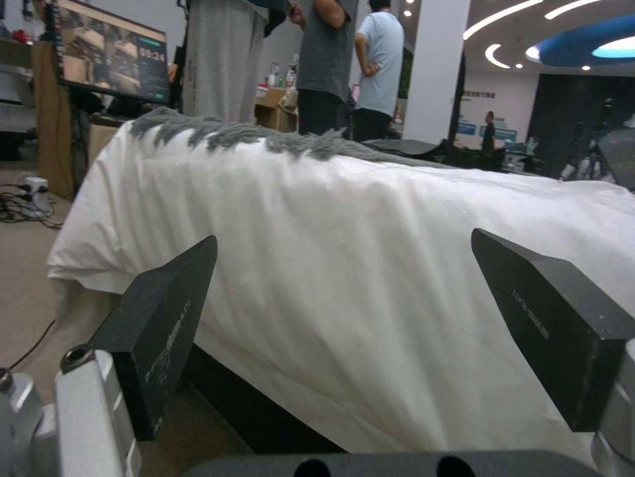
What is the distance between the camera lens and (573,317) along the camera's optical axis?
3.23 inches

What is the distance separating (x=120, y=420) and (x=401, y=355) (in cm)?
20.7

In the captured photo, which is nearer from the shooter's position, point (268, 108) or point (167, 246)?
point (167, 246)

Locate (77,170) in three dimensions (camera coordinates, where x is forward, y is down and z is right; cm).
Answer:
(190.6, -31.0, -142.8)

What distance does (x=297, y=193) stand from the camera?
1.027ft

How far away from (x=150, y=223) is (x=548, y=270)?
50.2 centimetres

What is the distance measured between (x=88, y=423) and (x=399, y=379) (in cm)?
21.8

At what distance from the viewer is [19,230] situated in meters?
1.469

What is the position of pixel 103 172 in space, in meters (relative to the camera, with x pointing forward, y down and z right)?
(0.568, -0.090, -0.379)

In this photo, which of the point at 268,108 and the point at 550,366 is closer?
the point at 550,366

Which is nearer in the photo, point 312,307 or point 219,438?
point 312,307

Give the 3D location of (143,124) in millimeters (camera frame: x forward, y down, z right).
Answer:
(528, -142, -286)

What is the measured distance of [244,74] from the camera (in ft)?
3.385

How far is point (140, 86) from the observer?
1.822 m

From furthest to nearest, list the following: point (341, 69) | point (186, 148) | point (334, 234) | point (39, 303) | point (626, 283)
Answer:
1. point (341, 69)
2. point (39, 303)
3. point (186, 148)
4. point (334, 234)
5. point (626, 283)

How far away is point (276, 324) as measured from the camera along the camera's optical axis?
321 mm

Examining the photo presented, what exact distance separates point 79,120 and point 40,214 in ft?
1.559

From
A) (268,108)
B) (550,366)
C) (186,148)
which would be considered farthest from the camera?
(268,108)

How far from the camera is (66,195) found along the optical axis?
1.919m

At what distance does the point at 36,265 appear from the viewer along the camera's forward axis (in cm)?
125.0

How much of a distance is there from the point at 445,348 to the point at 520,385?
4.8 cm

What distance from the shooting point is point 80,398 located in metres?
0.066

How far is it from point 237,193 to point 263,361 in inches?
5.62
